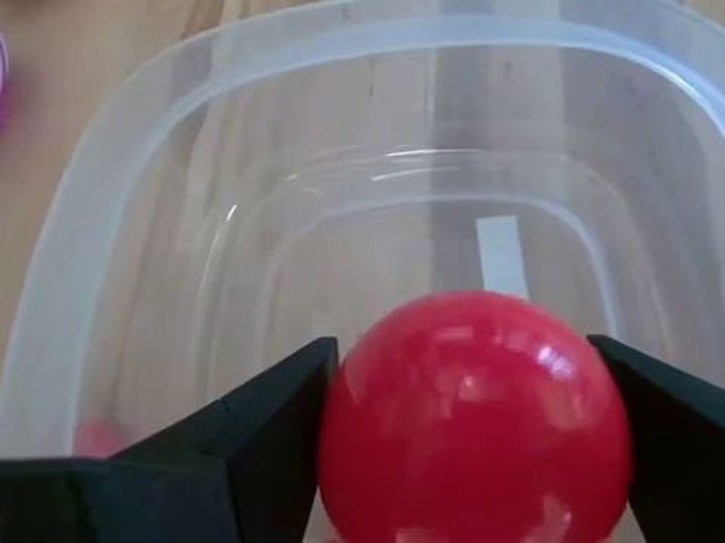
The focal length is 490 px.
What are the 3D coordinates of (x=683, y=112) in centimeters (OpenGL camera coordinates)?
(10.5, 5.2, -14.9)

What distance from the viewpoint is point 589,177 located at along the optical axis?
15.0 centimetres

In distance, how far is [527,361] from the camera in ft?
0.232

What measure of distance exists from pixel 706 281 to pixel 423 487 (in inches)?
4.52

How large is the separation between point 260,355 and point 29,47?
0.170m

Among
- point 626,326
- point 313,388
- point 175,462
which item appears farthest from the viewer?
point 626,326

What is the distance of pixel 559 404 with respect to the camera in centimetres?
6.8

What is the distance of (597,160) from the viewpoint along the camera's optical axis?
0.494ft

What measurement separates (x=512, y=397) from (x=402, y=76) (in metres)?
0.140

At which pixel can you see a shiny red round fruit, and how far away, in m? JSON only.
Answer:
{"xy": [475, 414], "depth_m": 0.068}

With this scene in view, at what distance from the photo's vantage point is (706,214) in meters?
0.138

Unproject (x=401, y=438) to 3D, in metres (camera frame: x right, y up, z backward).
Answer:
(0.006, -0.024, -0.071)

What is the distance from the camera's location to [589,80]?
161mm

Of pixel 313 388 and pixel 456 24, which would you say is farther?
pixel 456 24

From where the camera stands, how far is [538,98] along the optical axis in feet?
0.533

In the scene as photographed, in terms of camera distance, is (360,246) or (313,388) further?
(360,246)

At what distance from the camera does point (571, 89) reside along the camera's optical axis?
16.1cm

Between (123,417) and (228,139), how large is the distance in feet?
0.323
